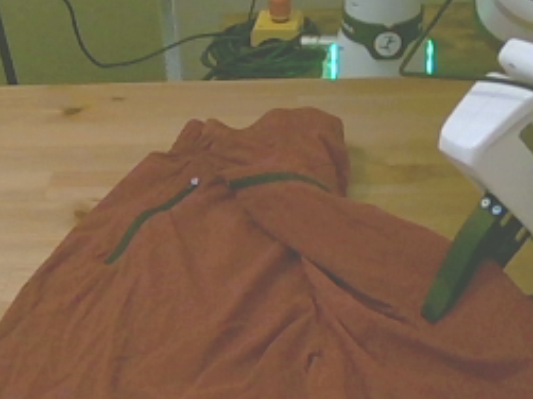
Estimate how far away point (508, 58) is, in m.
0.59
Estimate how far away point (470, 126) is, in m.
0.56
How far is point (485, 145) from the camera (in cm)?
55.1
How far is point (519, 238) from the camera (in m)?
0.63
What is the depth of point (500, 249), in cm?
61.8
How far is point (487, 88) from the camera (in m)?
0.57
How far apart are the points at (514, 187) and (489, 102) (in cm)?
6.9
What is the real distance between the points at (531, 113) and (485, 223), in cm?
9.5
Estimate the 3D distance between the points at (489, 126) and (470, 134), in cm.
1.4
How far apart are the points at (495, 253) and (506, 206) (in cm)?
3.9
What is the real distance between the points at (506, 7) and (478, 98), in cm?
10.8
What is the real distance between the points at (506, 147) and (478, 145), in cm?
2.8
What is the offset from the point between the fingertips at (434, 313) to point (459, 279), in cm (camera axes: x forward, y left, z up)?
-1.5, -1.6, 2.8
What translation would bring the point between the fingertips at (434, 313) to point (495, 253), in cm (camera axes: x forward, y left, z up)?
-0.6, -4.5, 4.6
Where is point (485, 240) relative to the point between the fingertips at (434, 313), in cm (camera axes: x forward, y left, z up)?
-1.9, -3.3, 5.7
